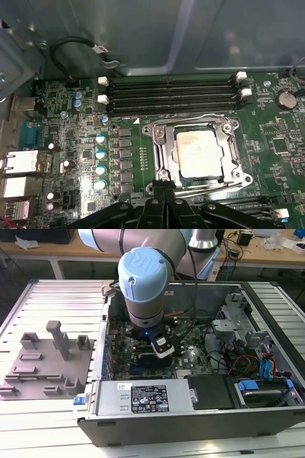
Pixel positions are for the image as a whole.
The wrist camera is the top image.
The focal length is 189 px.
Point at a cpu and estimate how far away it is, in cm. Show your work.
Position in the image: (198, 152)
Edge pixels: (172, 154), (222, 152)
Size in pixels = √((222 − 172)² + (154 − 152)²) = 50 px
Real size ≈ 5.0 cm
Distance = focal length × real size / size in pixels = 189 × 5.0 / 50 = 18.9 cm
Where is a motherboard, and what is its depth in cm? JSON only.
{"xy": [72, 138], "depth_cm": 18.6}
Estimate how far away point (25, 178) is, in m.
0.14
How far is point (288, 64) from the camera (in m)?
0.22
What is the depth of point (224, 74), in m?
0.22
